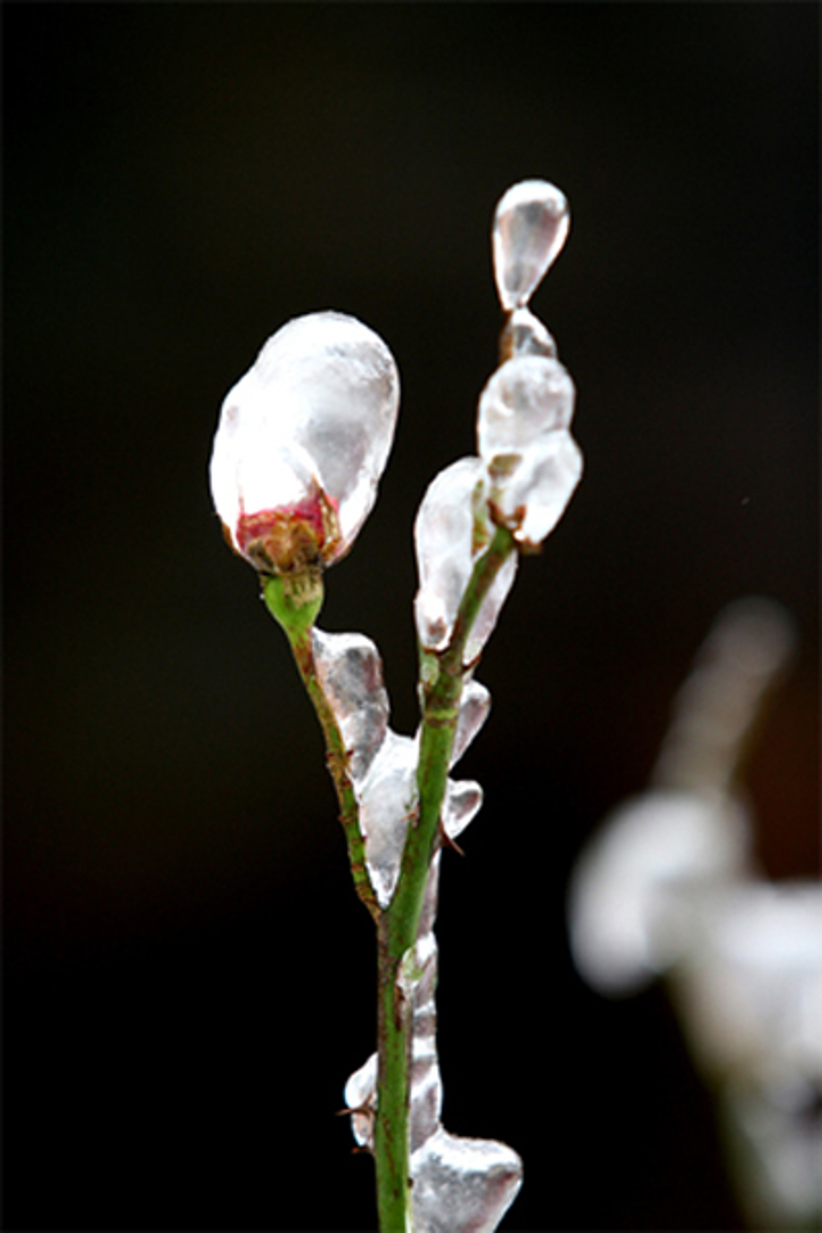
Q: distance from camera to the point at 442,564?
A: The point at 442,564 sits about 205 millimetres away.
Q: How far is the green stem at 296,625 from where the picture was taken?
A: Close to 210 millimetres.
Q: Say the depth of the ice-covered flower bud at 305,442.
A: It's about 209 millimetres away.
Q: Give me the range from the camera to the point at 375,732.
A: 216 millimetres from the camera.
Q: Distance from camera to the point at 360,483: does it exceed 400 millimetres? True or false?
A: False
Q: Compute the depth of the point at 340,331 in camera coordinates.
A: Looks like 212 millimetres.
Q: Next, the distance between the ice-covered flower bud at 305,442 and the green stem at 296,625.
A: My estimate is 18 millimetres.
